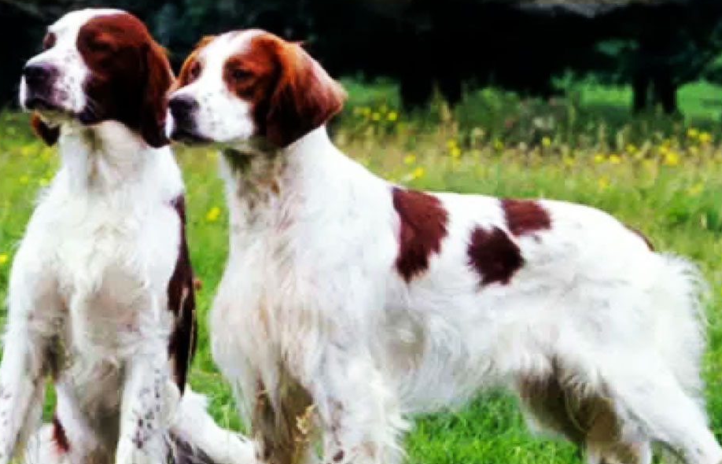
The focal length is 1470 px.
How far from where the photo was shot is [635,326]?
4290 mm

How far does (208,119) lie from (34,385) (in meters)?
0.99

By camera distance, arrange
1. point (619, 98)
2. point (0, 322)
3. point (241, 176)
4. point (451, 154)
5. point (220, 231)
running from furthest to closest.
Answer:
point (619, 98) > point (451, 154) > point (220, 231) > point (0, 322) > point (241, 176)

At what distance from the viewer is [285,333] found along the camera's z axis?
3.87 metres

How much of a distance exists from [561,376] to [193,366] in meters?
1.91

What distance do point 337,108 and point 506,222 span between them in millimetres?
689

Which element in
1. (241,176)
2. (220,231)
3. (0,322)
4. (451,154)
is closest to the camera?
(241,176)

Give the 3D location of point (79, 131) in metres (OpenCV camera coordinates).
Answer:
(-0.76, -0.27, 3.99)

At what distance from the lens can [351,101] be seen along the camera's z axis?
18749 millimetres

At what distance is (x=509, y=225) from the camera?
4246 mm

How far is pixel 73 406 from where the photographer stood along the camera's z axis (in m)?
4.22

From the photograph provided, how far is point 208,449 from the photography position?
4480 mm

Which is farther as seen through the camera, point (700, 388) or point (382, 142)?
point (382, 142)

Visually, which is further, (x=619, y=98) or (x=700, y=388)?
(x=619, y=98)

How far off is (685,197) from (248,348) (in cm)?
546

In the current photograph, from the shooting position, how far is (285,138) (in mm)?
3784

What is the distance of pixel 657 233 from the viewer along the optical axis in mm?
8123

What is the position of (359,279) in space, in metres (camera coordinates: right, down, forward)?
(0.00, 0.13, 3.90)

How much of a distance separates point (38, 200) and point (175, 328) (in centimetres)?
60

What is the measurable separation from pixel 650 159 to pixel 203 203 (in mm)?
3934

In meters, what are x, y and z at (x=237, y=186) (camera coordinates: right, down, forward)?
(-0.33, -0.12, 3.96)

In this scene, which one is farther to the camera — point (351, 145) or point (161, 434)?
point (351, 145)

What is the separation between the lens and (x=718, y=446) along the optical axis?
429cm
